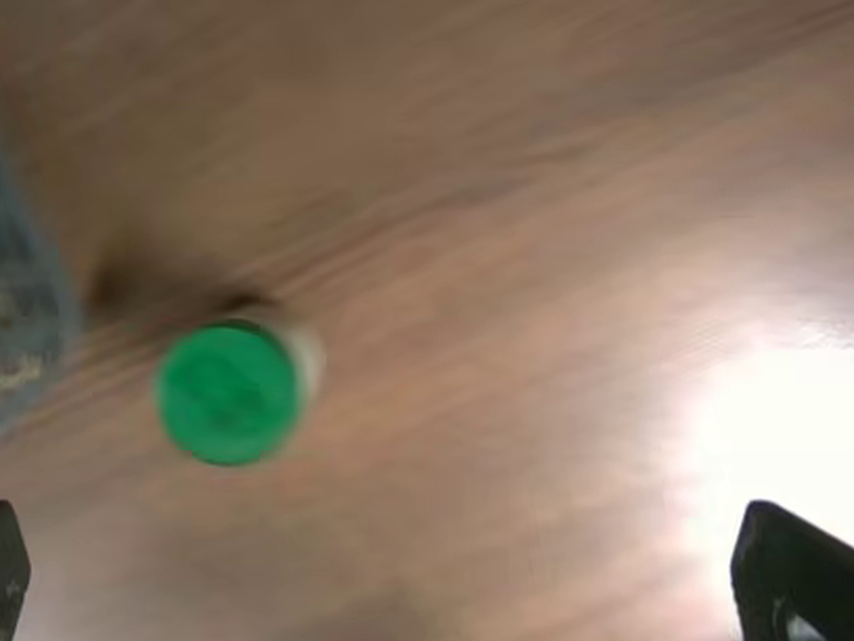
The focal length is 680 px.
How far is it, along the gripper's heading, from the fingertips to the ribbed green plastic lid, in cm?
18.8
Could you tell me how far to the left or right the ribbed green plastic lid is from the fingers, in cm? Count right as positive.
-7.3
